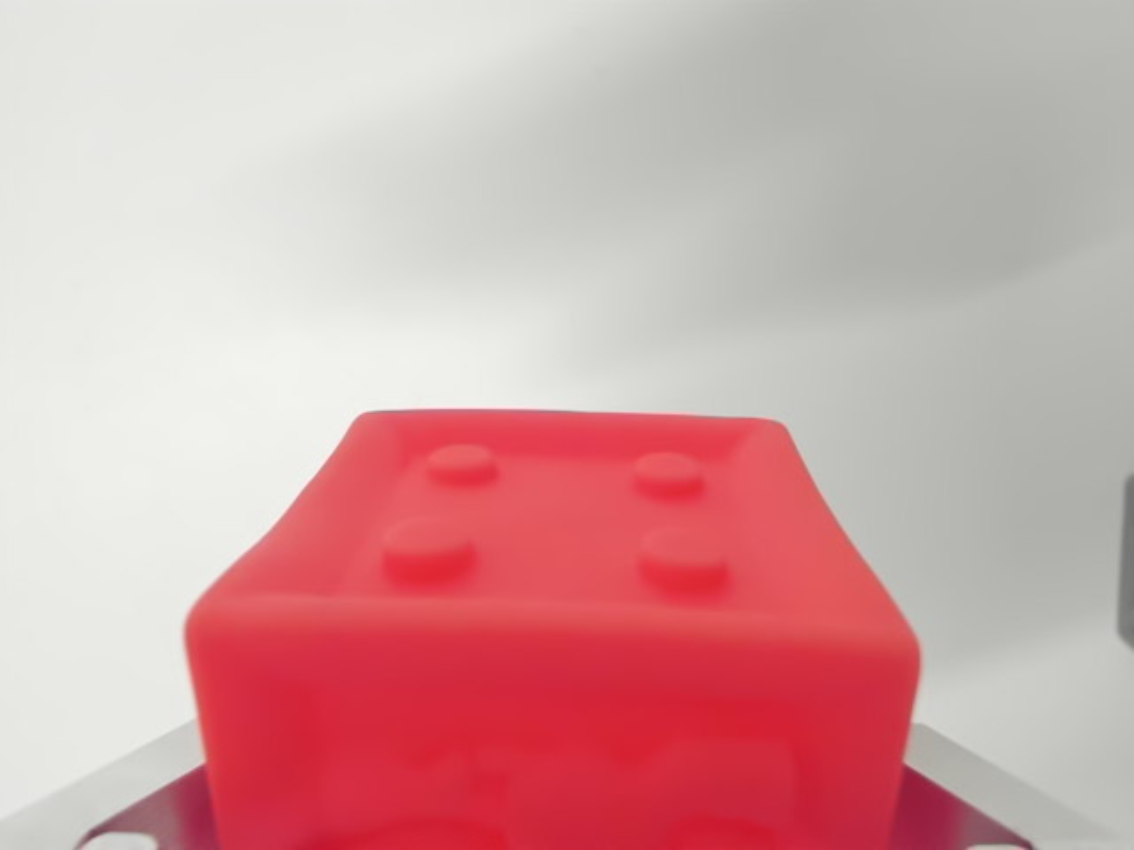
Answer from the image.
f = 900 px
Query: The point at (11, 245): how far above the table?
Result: 0.000 m.
